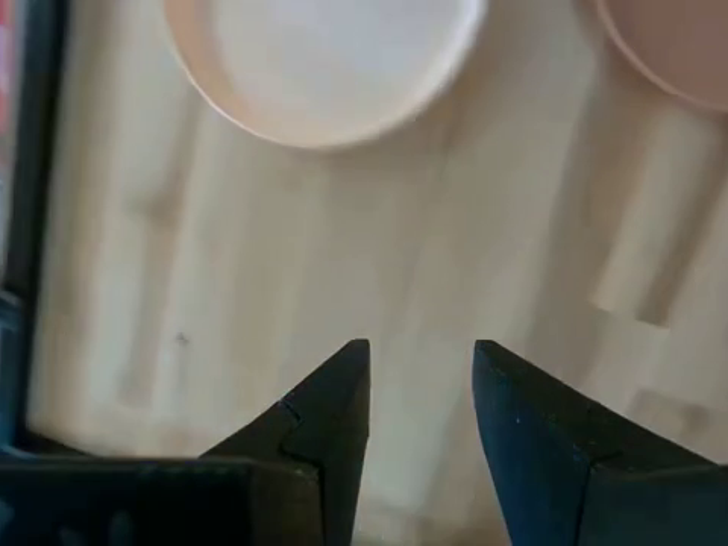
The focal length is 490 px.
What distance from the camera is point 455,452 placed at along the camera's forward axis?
32.4 cm

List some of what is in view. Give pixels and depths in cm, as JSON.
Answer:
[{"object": "cream plate", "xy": [326, 61], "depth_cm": 29.4}]

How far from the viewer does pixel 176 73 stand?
1.029 ft

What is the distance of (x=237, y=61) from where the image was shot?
0.30 metres

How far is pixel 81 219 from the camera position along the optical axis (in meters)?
0.35

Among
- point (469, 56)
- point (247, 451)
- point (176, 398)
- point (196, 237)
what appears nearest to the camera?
point (247, 451)

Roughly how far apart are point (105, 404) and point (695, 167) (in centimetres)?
42.3

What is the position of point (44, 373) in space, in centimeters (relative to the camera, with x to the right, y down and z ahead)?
(-24.2, 7.7, 37.8)

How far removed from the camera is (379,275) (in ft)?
1.02

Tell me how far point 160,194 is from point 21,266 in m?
0.12

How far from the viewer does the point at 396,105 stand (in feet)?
0.95

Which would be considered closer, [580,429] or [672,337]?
[580,429]

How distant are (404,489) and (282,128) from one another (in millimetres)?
253

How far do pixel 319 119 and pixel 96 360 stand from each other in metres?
0.24

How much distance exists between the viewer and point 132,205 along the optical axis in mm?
337

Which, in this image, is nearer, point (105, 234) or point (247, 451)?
point (247, 451)

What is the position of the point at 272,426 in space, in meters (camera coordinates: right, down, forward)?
(-0.012, 0.021, 0.067)

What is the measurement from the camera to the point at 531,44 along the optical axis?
27.0cm
